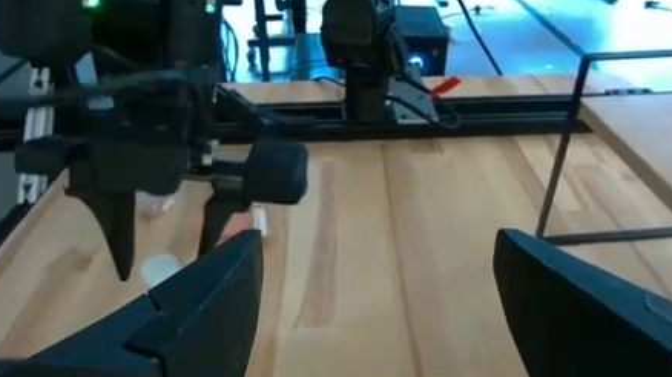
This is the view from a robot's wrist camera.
The surface at (534, 219) lies at roughly 48 cm from the camera.
The distance from the camera to the surface at (537, 51) is 299 cm.
The surface at (448, 92) is more remote from the camera than the surface at (181, 77) by 40 cm.
Seen from the camera, the surface at (379, 114) lies at a depth of 60 cm.
The Euclidean distance from the surface at (537, 51) to the surface at (181, 77) measures 310 cm.
The direct distance between the surface at (502, 371) and the surface at (379, 114) works out to 34 cm.
